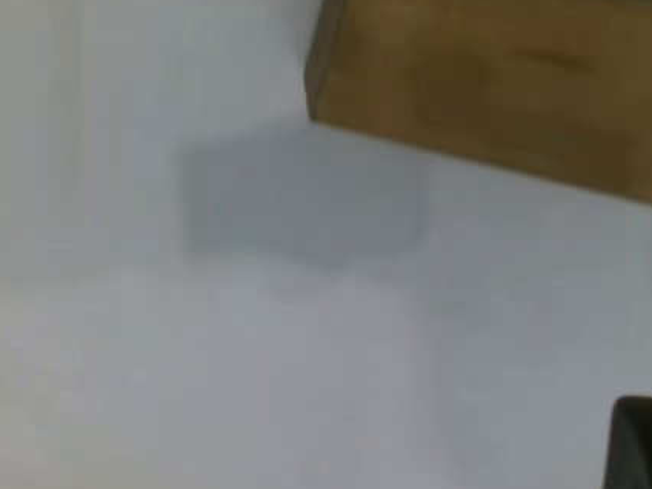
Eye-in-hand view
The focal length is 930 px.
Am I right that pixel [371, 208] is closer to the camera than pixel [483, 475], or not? yes
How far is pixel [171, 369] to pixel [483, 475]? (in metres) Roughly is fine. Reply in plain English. Estimated: 0.07 metres.
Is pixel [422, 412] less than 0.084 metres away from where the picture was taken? no
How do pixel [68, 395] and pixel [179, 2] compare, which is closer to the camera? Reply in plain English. The nearer one is pixel [179, 2].
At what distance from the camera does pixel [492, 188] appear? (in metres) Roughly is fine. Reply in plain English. Around 0.18 metres.
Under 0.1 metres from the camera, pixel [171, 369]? no
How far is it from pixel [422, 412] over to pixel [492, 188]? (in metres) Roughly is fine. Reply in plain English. approx 0.05 metres
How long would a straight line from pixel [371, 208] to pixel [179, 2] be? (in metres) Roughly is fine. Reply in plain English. About 0.05 metres.
